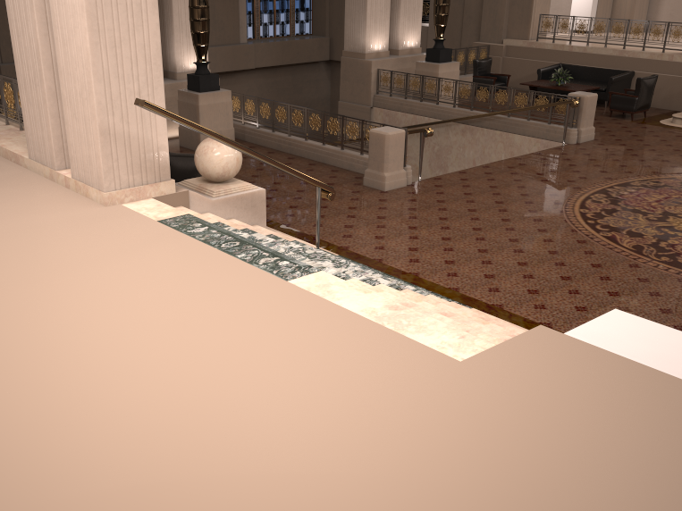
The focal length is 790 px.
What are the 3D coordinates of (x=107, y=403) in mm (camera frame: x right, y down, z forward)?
(-1198, 757, 3937)

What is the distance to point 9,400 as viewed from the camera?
393 centimetres

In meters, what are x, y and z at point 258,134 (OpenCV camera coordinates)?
(-1.45, -2.11, 14.03)

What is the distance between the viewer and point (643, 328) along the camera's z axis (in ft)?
17.4

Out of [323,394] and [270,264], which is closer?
[323,394]

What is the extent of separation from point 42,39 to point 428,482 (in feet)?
19.6

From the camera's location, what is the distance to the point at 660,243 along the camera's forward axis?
9.45m

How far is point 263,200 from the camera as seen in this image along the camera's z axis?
8393 millimetres

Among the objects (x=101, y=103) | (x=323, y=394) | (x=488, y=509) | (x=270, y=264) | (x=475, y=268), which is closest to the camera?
(x=488, y=509)

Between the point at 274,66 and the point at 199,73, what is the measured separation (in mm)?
11687

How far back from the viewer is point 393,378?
14.0 feet

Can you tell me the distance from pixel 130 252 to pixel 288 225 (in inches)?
155

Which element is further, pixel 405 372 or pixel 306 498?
pixel 405 372

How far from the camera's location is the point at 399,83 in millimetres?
18197

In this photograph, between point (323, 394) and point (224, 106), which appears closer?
point (323, 394)

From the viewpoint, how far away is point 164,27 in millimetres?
14546

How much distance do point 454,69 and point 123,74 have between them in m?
11.4

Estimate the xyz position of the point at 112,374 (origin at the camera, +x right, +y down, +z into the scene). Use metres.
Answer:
(-1.25, 0.65, 4.22)

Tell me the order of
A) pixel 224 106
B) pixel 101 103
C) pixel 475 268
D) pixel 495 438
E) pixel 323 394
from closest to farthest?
pixel 495 438
pixel 323 394
pixel 101 103
pixel 475 268
pixel 224 106

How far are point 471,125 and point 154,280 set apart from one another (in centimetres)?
1137

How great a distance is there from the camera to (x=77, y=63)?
6939 mm

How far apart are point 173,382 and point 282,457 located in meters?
0.92

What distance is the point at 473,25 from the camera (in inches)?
841
